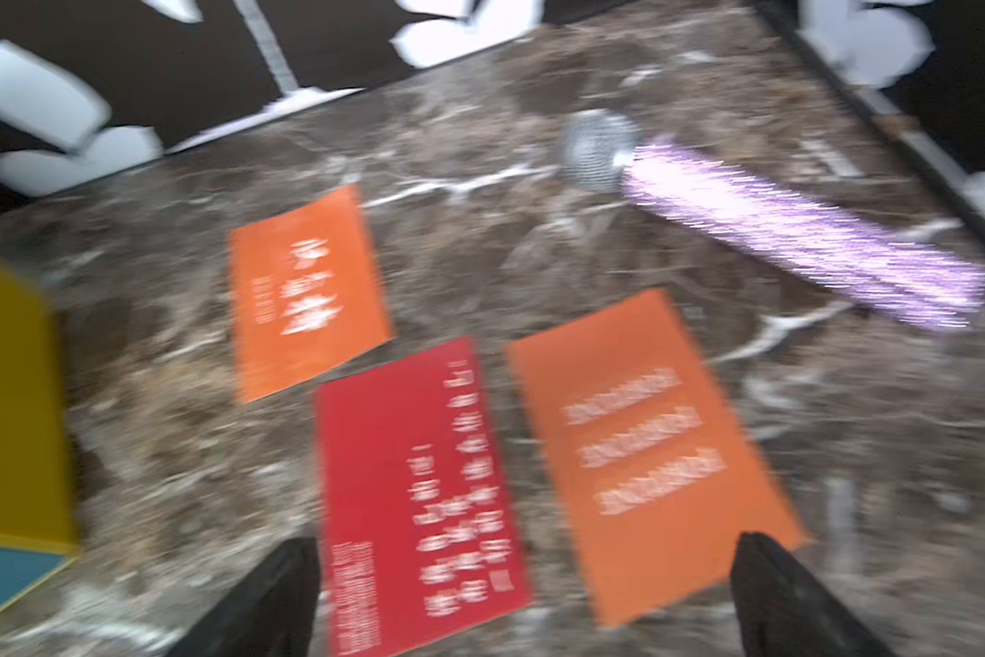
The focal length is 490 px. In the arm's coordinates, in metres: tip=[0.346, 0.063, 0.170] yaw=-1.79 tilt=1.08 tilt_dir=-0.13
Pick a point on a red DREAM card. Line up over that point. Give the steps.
Red DREAM card: at (420, 545)
Going straight down, the gripper lands at: (578, 610)
Error right in the image ≈ -0.079 m
Error up in the image ≈ 0.027 m
Image right, in the arm's axes = (cos(yaw), sin(yaw)) = (cos(-1.79), sin(-1.79)) = (-0.217, -0.976)
Image up, in the arm's axes = (-sin(yaw), cos(yaw)) = (0.976, -0.217)
Move = error right × image right + error up × image up = -0.079 × (-0.217, -0.976) + 0.027 × (0.976, -0.217) = (0.043, 0.071) m
Target = tip + move = (0.346, 0.063) + (0.043, 0.071) = (0.389, 0.134) m
Distance to move = √(0.043² + 0.071²) = 0.083 m
Lined up to begin with (within 0.02 m)? 0.083 ≥ 0.02, so no
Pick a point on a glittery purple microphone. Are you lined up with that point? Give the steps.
Glittery purple microphone: at (802, 234)
Going straight down, the gripper lands at: (578, 610)
Error right in the image ≈ 0.140 m
Error up in the image ≈ 0.167 m
Image right, in the arm's axes = (cos(yaw), sin(yaw)) = (cos(-1.79), sin(-1.79)) = (-0.217, -0.976)
Image up, in the arm's axes = (-sin(yaw), cos(yaw)) = (0.976, -0.217)
Move = error right × image right + error up × image up = 0.140 × (-0.217, -0.976) + 0.167 × (0.976, -0.217) = (0.133, -0.173) m
Target = tip + move = (0.346, 0.063) + (0.133, -0.173) = (0.479, -0.110) m
Distance to move = √(0.133² + (-0.173)²) = 0.218 m
Lined up (within 0.02 m)? 0.218 ≥ 0.02, so no
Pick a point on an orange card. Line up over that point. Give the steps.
Orange card: at (662, 481)
Going straight down, the gripper lands at: (578, 610)
Error right in the image ≈ 0.046 m
Error up in the image ≈ 0.051 m
Image right, in the arm's axes = (cos(yaw), sin(yaw)) = (cos(-1.79), sin(-1.79)) = (-0.217, -0.976)
Image up, in the arm's axes = (-sin(yaw), cos(yaw)) = (0.976, -0.217)
Move = error right × image right + error up × image up = 0.046 × (-0.217, -0.976) + 0.051 × (0.976, -0.217) = (0.040, -0.056) m
Target = tip + move = (0.346, 0.063) + (0.040, -0.056) = (0.386, 0.007) m
Distance to move = √(0.040² + (-0.056)²) = 0.069 m
Lined up to begin with (within 0.02 m)? 0.069 ≥ 0.02, so no
